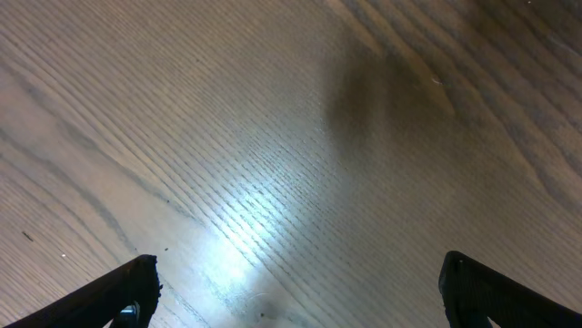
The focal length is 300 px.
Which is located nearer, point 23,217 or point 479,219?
point 479,219

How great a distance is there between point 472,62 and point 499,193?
0.09 metres

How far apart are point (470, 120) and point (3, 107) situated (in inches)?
14.59

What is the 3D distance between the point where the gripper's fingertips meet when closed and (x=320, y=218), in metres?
0.13

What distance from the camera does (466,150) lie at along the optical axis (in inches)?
7.71

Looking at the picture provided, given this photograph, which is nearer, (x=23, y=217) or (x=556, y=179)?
(x=556, y=179)

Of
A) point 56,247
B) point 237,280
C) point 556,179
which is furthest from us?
point 56,247

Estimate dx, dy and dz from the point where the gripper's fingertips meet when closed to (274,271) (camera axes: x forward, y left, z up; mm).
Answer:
(137, 14, -51)

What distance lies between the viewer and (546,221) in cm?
19.5

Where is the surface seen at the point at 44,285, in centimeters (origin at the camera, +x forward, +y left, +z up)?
(27.5, 23.4, -11.4)

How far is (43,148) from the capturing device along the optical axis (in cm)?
25.1

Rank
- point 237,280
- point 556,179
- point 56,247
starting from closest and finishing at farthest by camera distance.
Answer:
point 556,179 < point 237,280 < point 56,247

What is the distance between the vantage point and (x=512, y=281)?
0.07 metres

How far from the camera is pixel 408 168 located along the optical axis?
20.4cm

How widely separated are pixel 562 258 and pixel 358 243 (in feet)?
0.44

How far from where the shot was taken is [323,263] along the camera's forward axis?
224 mm

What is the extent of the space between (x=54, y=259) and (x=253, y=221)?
0.20m

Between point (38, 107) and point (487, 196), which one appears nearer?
point (487, 196)

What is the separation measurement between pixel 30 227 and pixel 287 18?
0.956ft

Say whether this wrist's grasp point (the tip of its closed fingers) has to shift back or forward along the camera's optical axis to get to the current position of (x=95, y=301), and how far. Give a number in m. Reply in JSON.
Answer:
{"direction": "back", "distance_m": 0.029}

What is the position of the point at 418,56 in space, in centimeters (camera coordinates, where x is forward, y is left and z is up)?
(19.2, -8.2, 7.0)

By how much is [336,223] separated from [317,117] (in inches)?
3.08

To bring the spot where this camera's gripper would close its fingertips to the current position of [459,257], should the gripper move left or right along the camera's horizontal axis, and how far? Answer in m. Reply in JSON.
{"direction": "right", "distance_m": 0.050}

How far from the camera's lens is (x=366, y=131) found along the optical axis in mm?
205

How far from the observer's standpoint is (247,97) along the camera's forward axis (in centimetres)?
21.5

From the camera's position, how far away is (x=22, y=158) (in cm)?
25.6

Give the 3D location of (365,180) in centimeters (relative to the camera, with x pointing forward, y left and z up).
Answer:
(21.0, -5.1, -1.1)
